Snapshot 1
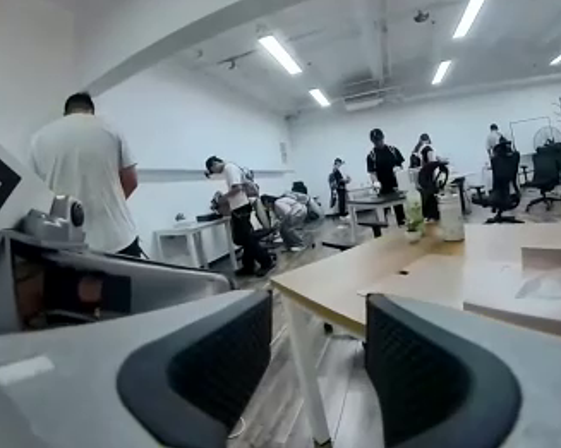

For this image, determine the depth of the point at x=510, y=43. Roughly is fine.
approx. 342cm
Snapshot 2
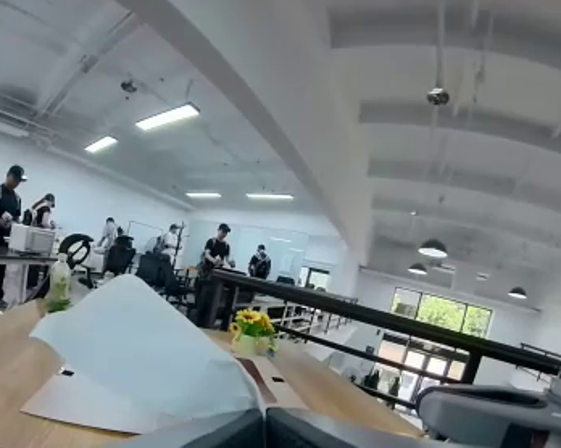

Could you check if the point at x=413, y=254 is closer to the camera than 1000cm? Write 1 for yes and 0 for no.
1
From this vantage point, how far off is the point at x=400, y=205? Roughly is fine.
approx. 594cm
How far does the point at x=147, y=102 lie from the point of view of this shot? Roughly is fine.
approx. 407cm
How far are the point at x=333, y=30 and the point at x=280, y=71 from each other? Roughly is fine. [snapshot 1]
approx. 138cm
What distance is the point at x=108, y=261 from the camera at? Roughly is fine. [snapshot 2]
approx. 271cm
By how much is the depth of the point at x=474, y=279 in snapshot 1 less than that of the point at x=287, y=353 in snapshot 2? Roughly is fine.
37cm
